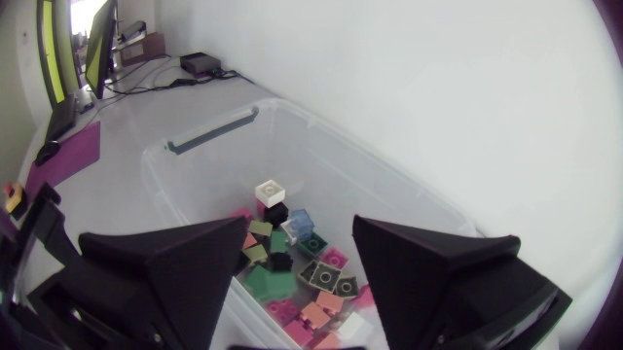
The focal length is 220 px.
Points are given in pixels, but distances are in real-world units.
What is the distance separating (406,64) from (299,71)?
1.024 feet

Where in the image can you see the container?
(321,119)

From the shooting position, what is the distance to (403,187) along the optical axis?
198mm

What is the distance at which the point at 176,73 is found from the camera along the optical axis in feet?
2.677

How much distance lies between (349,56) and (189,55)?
795 mm

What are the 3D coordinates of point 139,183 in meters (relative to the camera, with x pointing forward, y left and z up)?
(0.358, 0.328, -0.039)

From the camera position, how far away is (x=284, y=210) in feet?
1.068

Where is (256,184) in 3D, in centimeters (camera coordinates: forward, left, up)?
(32.8, 6.9, -3.1)

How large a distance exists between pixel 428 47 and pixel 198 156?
1.385ft

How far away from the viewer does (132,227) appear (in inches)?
11.20

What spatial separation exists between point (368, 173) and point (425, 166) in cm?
29.7

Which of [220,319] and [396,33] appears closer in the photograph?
[220,319]

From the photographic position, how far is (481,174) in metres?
0.340

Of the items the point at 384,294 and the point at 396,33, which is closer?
the point at 384,294

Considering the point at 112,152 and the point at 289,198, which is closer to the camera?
the point at 289,198

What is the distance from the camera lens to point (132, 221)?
0.964 feet

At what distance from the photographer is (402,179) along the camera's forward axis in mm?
197

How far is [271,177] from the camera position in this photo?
0.337 meters
